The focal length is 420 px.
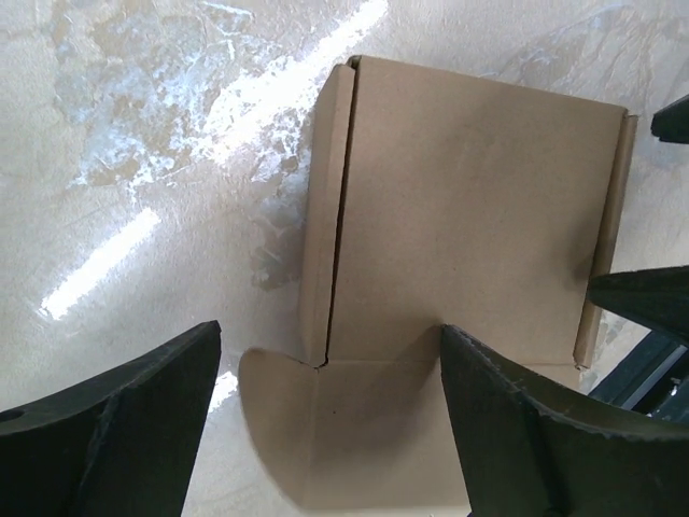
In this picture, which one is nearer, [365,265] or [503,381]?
[503,381]

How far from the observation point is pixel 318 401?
0.479 feet

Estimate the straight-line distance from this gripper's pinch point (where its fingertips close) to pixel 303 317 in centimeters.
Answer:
2.2

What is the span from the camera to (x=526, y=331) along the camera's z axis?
15.9 cm

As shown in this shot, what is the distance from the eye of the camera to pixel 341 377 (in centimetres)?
14.6

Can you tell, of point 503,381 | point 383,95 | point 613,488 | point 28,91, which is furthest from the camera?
point 28,91

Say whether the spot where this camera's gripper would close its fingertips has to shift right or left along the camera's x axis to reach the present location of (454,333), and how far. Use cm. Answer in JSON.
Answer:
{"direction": "right", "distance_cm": 4.0}

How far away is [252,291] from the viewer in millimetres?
196

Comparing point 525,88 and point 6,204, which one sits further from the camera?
point 6,204

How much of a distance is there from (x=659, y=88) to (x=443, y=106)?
164 mm

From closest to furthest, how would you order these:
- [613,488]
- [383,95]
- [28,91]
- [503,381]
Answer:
[613,488]
[503,381]
[383,95]
[28,91]

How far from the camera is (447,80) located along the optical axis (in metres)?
0.14

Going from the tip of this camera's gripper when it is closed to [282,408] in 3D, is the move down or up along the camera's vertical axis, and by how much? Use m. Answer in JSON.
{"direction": "down", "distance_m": 0.031}

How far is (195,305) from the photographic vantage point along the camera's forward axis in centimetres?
19.1

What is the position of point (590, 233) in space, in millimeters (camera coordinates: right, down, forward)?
(91, -11, 158)

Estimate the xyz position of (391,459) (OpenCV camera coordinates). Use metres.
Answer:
(0.015, 0.073, 0.155)

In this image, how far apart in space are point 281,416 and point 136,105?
139 millimetres

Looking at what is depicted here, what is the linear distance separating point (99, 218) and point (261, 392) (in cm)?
10.1

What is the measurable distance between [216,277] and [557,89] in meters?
0.19

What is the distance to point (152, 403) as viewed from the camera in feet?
0.31

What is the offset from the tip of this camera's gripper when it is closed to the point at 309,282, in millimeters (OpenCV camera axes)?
(-7, -17, 6)

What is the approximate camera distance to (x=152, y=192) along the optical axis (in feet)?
0.59

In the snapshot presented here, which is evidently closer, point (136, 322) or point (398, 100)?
point (398, 100)

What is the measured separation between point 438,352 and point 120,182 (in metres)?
0.15

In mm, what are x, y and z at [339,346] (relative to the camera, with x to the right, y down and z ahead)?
(-4, 29, 145)

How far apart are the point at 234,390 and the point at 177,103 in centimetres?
13.2

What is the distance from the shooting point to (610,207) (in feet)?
0.52
